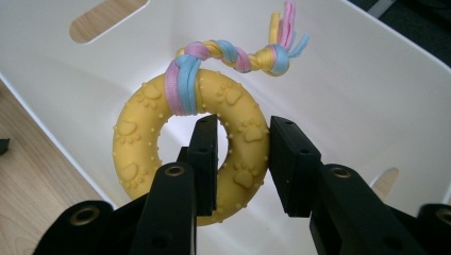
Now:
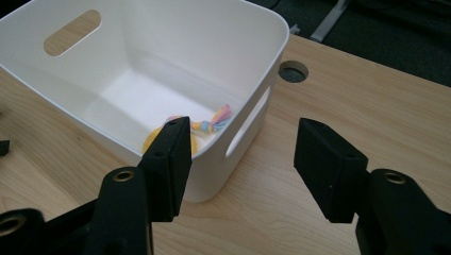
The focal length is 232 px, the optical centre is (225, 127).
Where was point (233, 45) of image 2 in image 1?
[332, 77]
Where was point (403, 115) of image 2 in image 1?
out of view
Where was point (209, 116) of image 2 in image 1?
hidden
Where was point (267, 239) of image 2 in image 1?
out of view
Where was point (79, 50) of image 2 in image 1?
[113, 36]
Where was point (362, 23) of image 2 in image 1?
[410, 21]
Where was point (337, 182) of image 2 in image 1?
on the gripper
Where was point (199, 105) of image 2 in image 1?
hidden
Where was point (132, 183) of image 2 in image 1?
on the gripper
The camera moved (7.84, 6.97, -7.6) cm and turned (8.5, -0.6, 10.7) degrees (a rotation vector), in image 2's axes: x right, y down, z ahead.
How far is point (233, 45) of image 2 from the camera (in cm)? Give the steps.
Match in image 1: (332, 77)
Lens distortion: small
Without the rotation = (332, 77) rotated by (-8.5, 0.6, -10.7) degrees = (324, 93)
Parallax in x = 324 - 233 = 91 px
Pixels from centre = 324 - 225 = 99 px
Depth = (focal length * move right - pixels from centre * move ahead) / parallax = (232 * 7.84 - 99 * (-7.6)) / 91 = (1818.88 - (-752.4)) / 91 = 2571.28 / 91 = 28.3 cm
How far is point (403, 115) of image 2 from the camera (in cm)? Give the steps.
Match in image 1: out of view, so can't triangulate
Depth: about 33.0 cm
